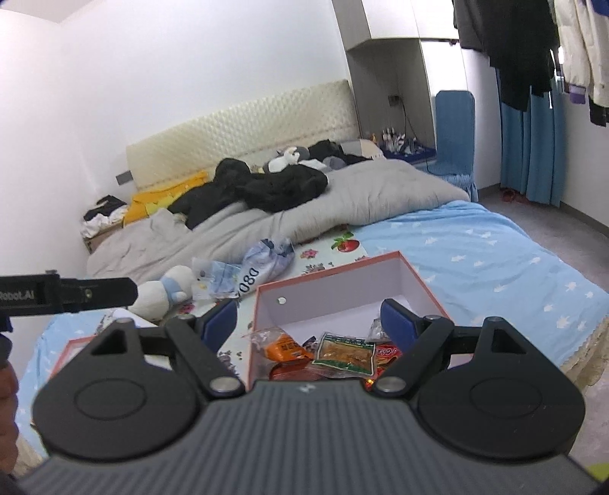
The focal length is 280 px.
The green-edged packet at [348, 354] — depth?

Approximately 42.9 cm.

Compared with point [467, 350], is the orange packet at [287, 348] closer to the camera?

No.

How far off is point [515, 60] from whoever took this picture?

Approximately 78.8 cm.

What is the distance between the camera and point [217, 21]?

Approximately 161.3 cm.

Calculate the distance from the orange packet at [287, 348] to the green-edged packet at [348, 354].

Approximately 10.4 cm.

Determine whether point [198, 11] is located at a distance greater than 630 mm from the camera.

Yes.

